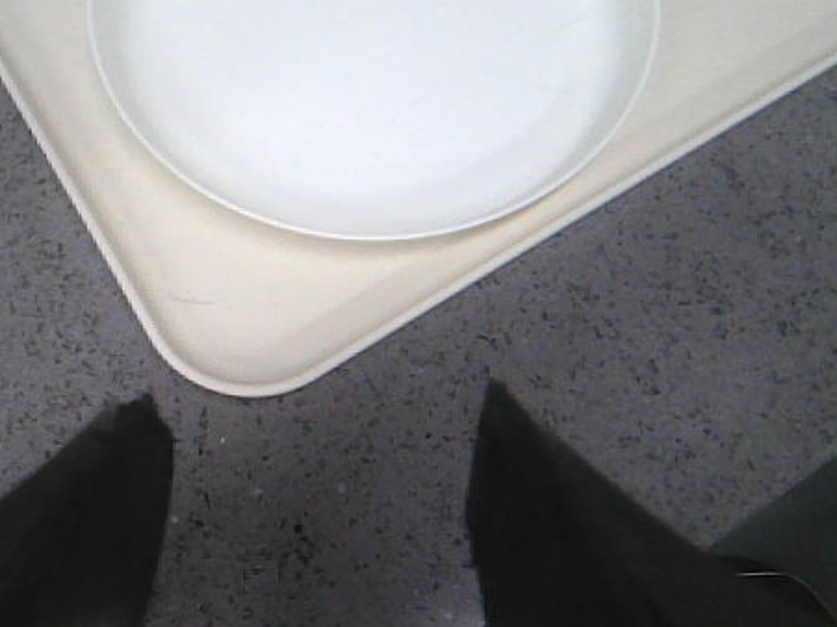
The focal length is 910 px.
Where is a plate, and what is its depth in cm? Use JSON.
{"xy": [383, 47], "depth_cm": 31.0}
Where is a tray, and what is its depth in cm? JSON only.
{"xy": [251, 307], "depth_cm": 27.6}
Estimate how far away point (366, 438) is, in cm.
26.0
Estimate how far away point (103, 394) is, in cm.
26.8
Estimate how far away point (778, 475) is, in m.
0.25
